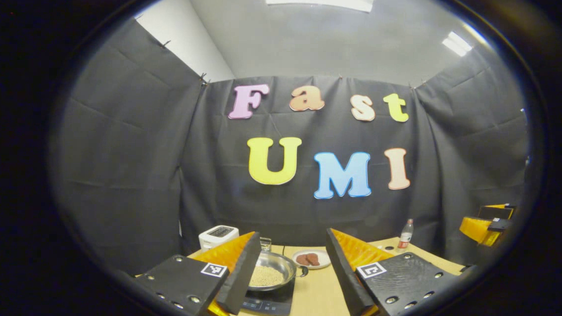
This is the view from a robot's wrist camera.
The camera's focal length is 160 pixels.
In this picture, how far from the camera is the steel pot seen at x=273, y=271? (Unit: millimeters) 514
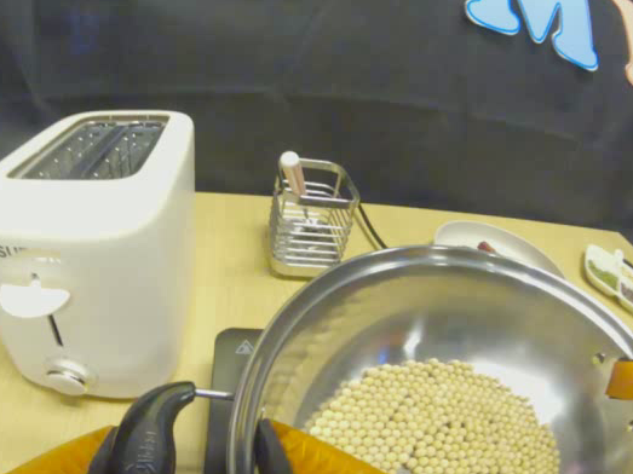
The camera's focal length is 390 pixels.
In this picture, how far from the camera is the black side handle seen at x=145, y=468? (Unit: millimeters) 87
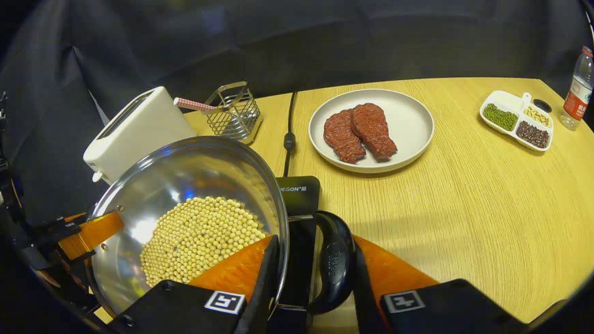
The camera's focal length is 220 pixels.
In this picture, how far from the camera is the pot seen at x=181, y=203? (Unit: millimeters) 239
